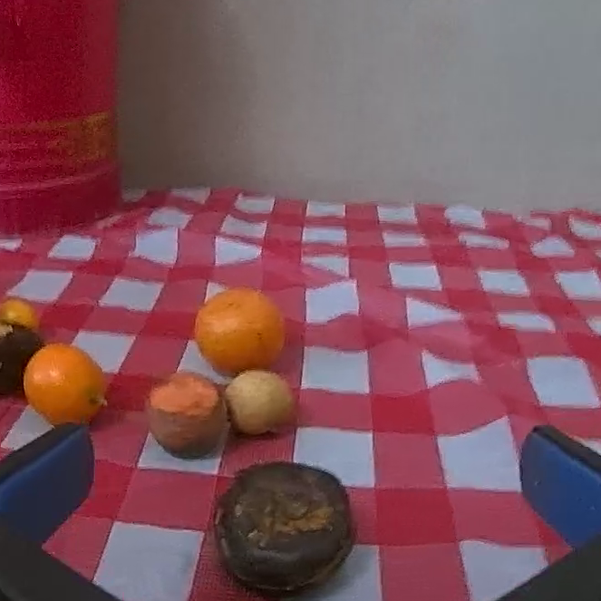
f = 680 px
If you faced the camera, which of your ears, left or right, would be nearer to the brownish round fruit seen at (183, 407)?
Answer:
right
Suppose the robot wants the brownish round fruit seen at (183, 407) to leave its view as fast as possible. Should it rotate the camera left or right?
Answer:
right
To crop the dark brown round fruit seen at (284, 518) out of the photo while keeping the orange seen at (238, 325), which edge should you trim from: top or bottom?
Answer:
bottom
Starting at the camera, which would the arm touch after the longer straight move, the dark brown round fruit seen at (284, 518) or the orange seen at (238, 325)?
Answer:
the orange
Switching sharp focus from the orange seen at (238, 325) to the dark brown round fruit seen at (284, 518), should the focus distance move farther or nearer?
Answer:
nearer
